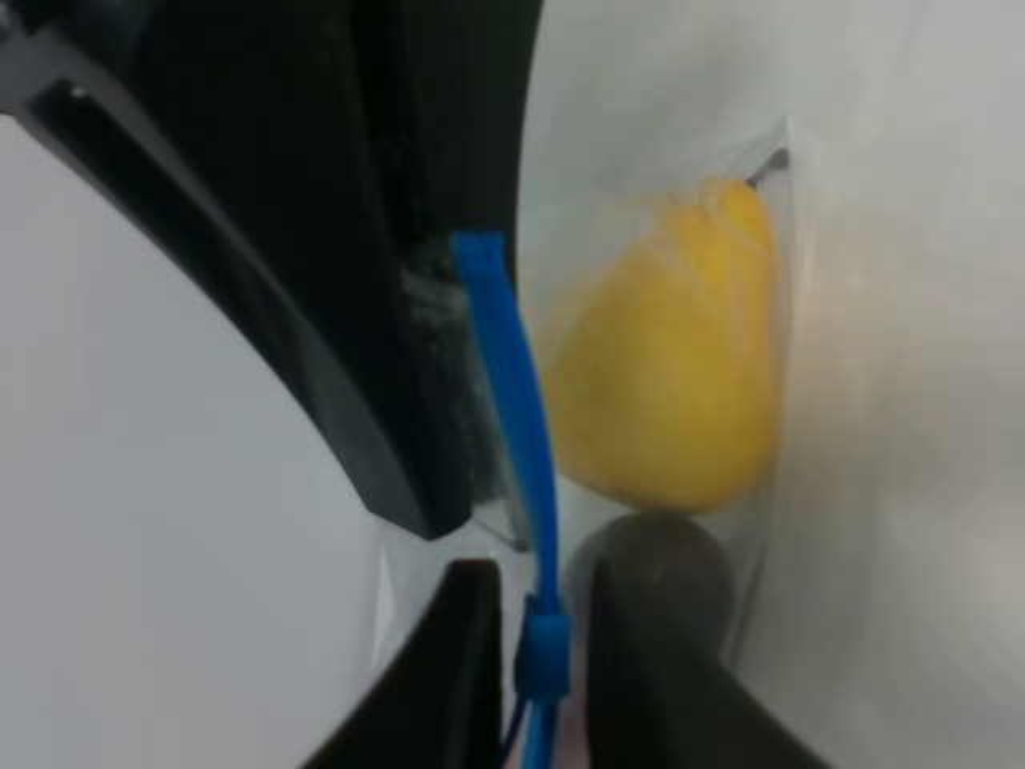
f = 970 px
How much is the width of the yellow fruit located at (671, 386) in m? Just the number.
0.050
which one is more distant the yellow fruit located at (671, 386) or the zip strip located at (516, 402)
yellow fruit
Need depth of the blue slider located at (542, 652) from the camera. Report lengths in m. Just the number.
0.119
